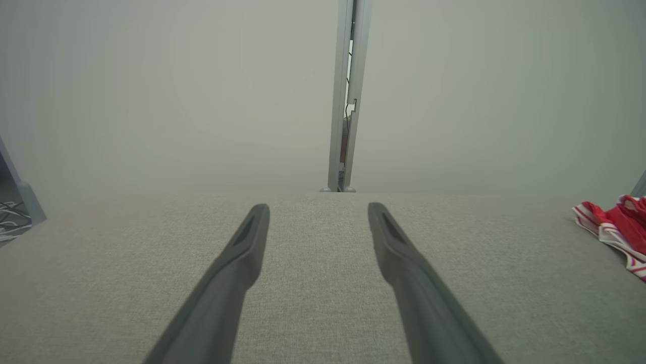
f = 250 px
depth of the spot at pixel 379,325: 8.3 in
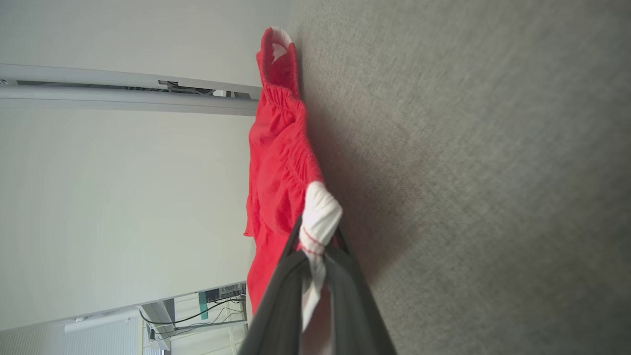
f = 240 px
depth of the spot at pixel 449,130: 3.1 in
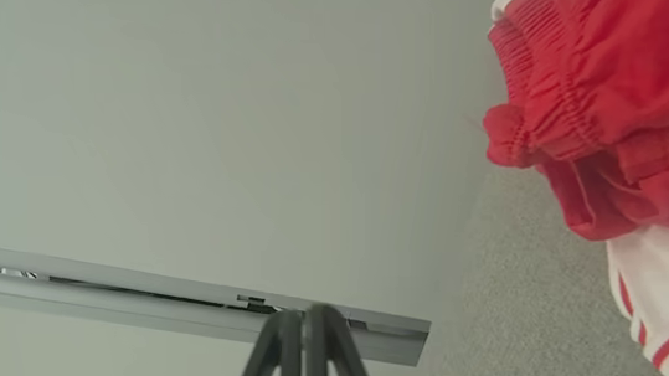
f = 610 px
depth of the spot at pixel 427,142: 27.0 in
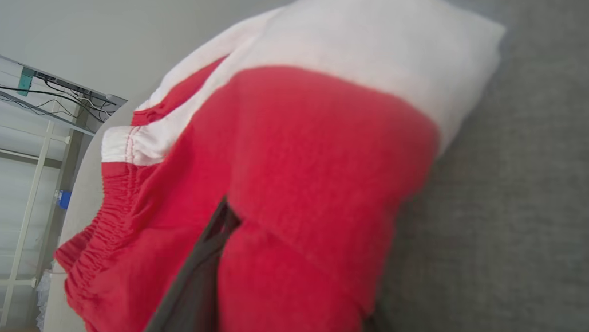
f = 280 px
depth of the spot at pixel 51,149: 66.4 in
